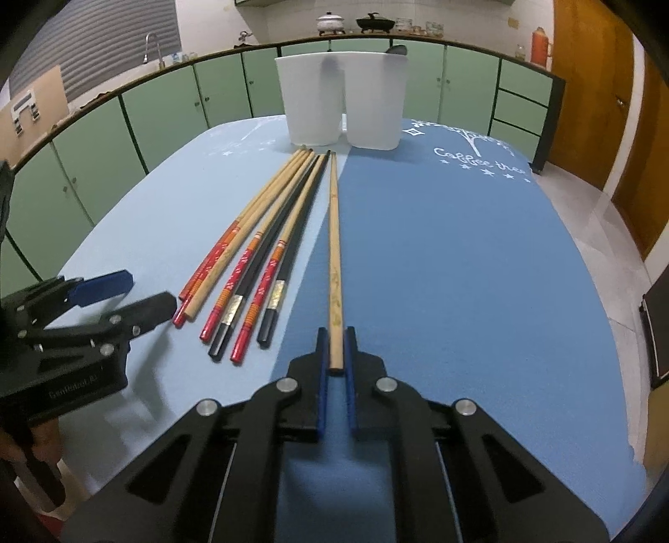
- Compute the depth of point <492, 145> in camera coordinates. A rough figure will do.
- Approximately 12 inches.
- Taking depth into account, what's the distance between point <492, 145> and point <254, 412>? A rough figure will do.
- Approximately 17 inches.
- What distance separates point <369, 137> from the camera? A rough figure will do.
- Approximately 11 inches.
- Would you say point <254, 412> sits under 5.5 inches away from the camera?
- Yes.
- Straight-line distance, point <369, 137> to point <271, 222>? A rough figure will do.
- Approximately 7 inches.
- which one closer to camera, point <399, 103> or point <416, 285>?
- Point <416, 285>.
